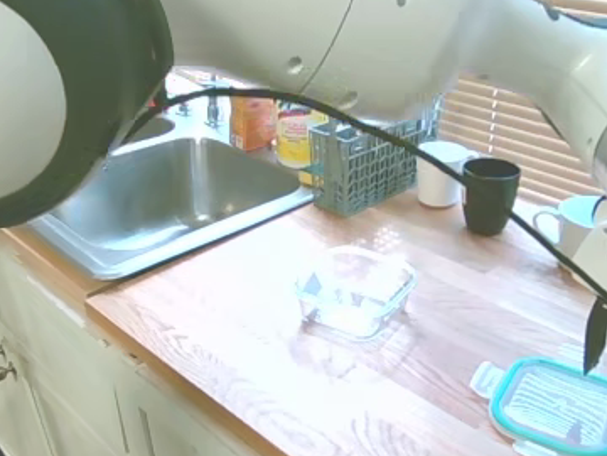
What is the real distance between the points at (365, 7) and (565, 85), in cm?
23.9
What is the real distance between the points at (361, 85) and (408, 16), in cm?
3.5
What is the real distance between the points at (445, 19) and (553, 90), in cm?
20.8
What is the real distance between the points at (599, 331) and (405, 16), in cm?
42.3
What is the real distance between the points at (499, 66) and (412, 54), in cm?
17.1
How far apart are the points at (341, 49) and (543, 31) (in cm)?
21.0
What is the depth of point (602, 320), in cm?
59.6
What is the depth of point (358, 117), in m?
0.316
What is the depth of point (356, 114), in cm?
31.2
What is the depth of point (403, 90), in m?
0.299
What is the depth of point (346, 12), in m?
0.273
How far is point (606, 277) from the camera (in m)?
0.568
